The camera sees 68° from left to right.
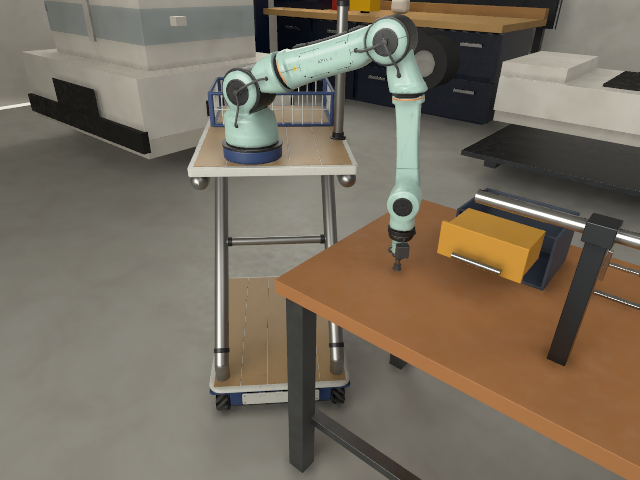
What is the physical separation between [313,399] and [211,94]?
1.04 metres

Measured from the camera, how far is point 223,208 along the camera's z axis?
71.14 inches

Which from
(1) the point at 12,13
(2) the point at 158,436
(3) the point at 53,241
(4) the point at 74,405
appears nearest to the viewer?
(2) the point at 158,436

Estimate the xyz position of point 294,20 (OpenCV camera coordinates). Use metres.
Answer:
(-0.339, -2.916, 6.269)

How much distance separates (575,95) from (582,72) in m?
0.55

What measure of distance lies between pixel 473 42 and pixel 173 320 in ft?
14.03

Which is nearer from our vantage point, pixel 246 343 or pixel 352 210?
pixel 246 343

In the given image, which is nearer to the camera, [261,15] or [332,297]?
[332,297]

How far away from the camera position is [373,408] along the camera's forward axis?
1793 mm

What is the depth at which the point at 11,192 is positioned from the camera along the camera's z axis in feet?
11.49

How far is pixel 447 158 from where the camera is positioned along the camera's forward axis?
4349 mm

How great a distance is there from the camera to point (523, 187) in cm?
376.2

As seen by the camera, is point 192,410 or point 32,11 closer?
point 192,410

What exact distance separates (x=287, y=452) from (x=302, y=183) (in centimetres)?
244.0

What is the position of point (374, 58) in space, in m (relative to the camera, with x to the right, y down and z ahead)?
(0.124, -0.412, 1.070)

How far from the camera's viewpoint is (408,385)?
6.227 feet

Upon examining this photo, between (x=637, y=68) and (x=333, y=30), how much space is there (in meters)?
3.74

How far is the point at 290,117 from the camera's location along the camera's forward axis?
171.2cm

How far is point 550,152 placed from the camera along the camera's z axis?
3852 millimetres

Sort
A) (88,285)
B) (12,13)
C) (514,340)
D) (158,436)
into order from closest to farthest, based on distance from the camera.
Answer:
(514,340), (158,436), (88,285), (12,13)

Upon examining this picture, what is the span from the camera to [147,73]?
135.91 inches

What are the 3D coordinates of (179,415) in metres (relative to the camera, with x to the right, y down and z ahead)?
(-0.521, 0.650, 1.749)

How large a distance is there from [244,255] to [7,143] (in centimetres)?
324.8
